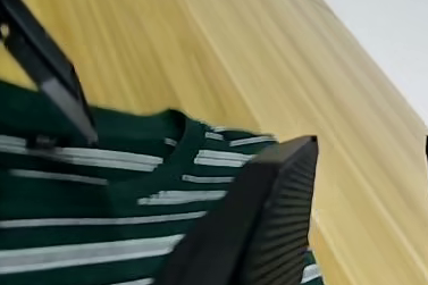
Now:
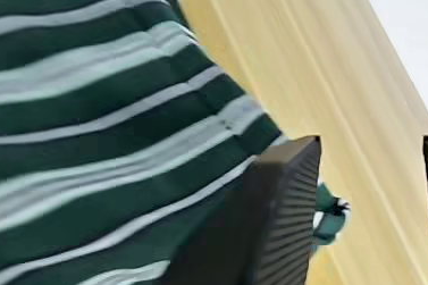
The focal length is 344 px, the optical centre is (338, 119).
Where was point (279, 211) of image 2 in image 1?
on the gripper
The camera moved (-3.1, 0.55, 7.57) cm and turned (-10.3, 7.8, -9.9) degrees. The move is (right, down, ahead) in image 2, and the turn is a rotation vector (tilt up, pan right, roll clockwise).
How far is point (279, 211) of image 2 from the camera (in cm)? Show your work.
In image 1: it moves with the camera, so can't triangulate
Depth ≈ 6.4 cm
